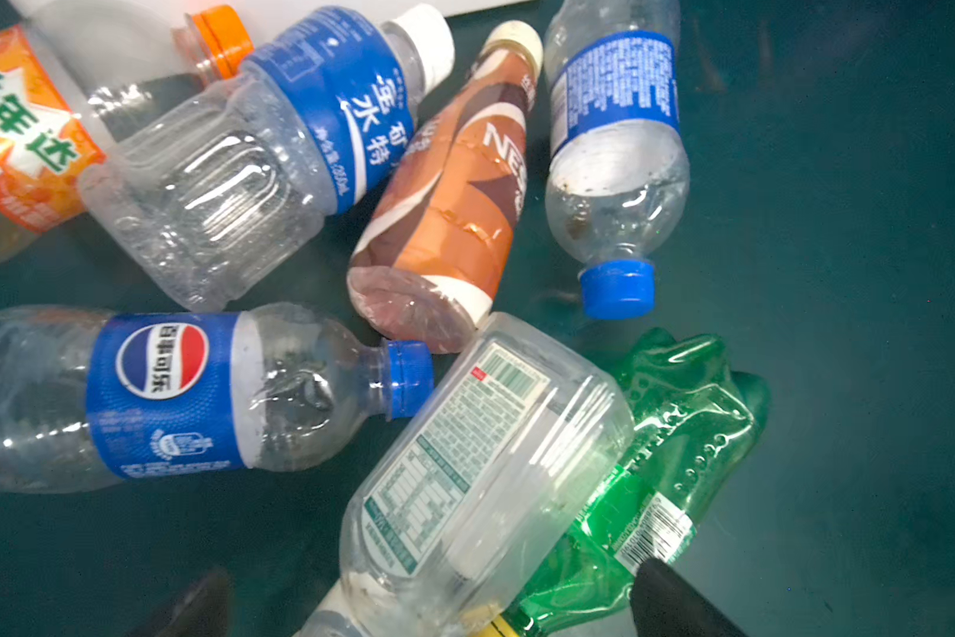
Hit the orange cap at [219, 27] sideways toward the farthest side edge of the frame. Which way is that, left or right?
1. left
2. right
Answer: 2
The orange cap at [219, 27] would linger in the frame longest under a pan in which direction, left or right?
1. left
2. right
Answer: 1
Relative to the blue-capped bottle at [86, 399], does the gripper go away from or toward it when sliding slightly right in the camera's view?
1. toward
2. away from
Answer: 2
